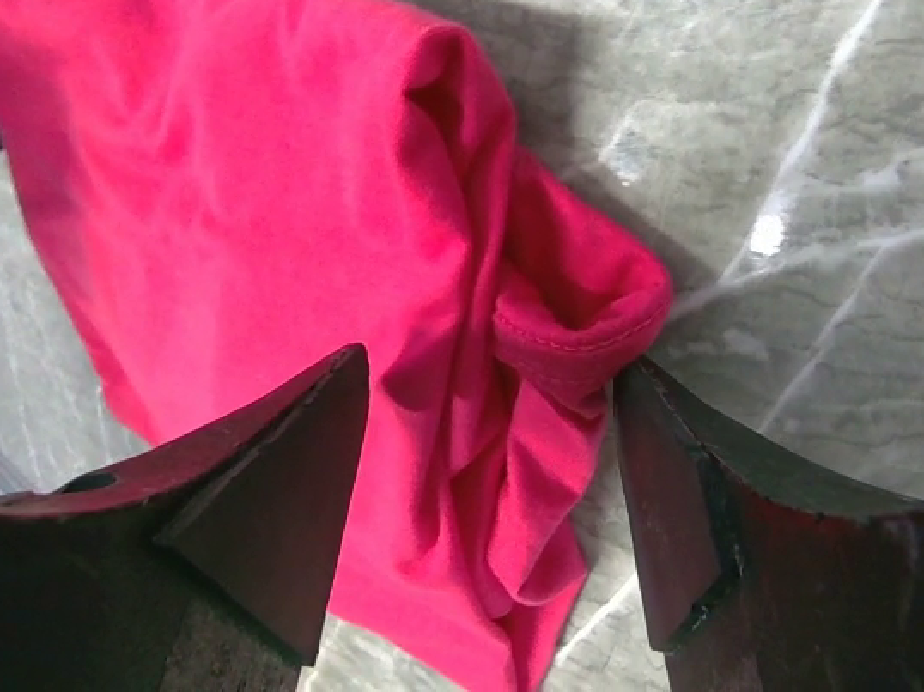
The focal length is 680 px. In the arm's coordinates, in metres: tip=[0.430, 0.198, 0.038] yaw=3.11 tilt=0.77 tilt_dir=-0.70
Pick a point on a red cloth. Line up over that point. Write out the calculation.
Red cloth: at (270, 172)
Spot straight below the gripper: (487, 360)
Offset right in the picture ≈ -0.067 m
Offset up in the picture ≈ 0.032 m
Picture right, in the arm's axes = (cos(yaw), sin(yaw)) = (cos(3.11), sin(3.11)) = (-1.000, 0.032)
Picture up, in the arm's axes = (-sin(yaw), cos(yaw)) = (-0.032, -1.000)
Move = offset right · picture right + offset up · picture up = -0.067 · (-1.000, 0.032) + 0.032 · (-0.032, -1.000) = (0.066, -0.034) m
Target = tip + move = (0.430, 0.198) + (0.066, -0.034) = (0.496, 0.164) m
Length of the move = √(0.066² + (-0.034)²) = 0.074 m
Lined up to begin with (within 0.02 m)? 0.074 ≥ 0.02, so no
